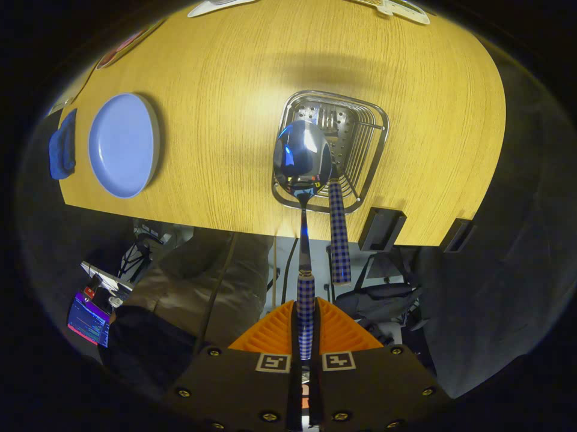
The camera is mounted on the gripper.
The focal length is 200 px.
Is pixel (288, 333) nearer to the camera than pixel (321, 197), or the other way round? Pixel (288, 333).
I need the depth offset of pixel (250, 186) relative to pixel (220, 108), please. A rough figure will do. Approx. 0.06 m.
What's the camera depth reading for pixel (368, 155)? A rough figure will do. Approx. 0.21 m.
is pixel (280, 348) closer than 0.05 m to the camera
Return a boolean. False
